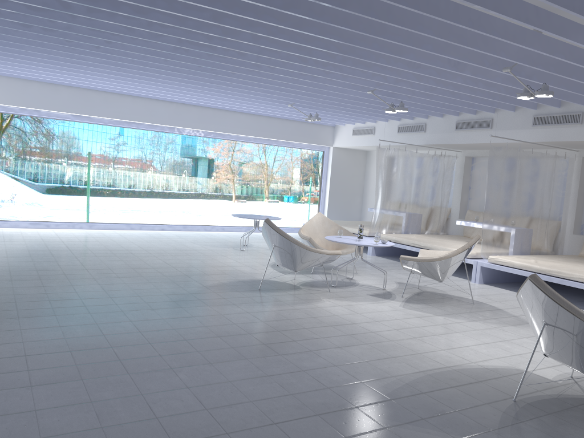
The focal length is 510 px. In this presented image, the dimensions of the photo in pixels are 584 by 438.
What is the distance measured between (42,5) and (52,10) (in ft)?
1.22

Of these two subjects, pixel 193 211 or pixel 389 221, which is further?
pixel 193 211

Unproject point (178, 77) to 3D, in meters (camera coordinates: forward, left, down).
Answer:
(7.00, 1.57, -1.96)

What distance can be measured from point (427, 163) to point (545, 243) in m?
2.50

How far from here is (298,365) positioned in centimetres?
325

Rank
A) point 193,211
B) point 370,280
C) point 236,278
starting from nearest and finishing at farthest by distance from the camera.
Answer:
point 236,278 < point 370,280 < point 193,211

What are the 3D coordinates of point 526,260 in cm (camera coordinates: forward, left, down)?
(648, -300, 53)

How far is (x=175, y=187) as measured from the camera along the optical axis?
1150 centimetres

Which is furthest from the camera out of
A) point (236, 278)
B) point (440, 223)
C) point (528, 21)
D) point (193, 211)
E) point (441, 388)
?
point (193, 211)

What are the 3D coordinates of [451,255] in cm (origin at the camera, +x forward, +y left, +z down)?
(527, -166, 38)

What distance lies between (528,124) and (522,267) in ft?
7.61

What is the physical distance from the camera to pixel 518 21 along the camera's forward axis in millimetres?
3673

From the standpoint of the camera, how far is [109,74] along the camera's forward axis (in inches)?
283

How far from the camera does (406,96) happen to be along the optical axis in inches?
288

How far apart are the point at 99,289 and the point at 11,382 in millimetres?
2170

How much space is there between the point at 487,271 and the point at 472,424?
14.9 ft

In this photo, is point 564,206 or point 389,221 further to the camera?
point 389,221

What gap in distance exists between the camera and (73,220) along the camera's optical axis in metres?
10.5

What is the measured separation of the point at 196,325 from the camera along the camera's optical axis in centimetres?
392

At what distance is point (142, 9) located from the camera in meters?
4.32

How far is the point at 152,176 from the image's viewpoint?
1121cm

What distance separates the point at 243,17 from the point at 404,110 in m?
3.47

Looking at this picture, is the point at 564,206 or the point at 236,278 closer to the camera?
the point at 236,278
